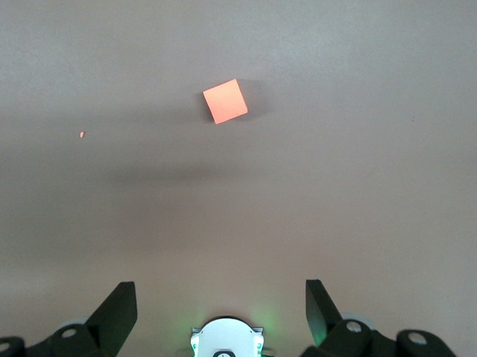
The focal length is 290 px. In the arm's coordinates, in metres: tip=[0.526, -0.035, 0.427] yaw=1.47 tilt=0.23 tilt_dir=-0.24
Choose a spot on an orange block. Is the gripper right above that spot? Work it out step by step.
Orange block: pixel (224, 98)
Where the gripper would land: (239, 136)
Error right in the image ≈ -0.024 m
Error up in the image ≈ 0.077 m
Image right, in the arm's axes = (cos(yaw), sin(yaw)) = (cos(1.47), sin(1.47)) = (0.101, 0.995)
Image up, in the arm's axes = (-sin(yaw), cos(yaw)) = (-0.995, 0.101)
Move = error right × image right + error up × image up = -0.024 × (0.101, 0.995) + 0.077 × (-0.995, 0.101) = (-0.079, -0.016) m
Goal = tip + move = (0.526, -0.035) + (-0.079, -0.016) = (0.447, -0.051) m
Length of the move = √((-0.079)² + (-0.016)²) = 0.081 m
Lined up (within 0.02 m)? 0.081 ≥ 0.02, so no
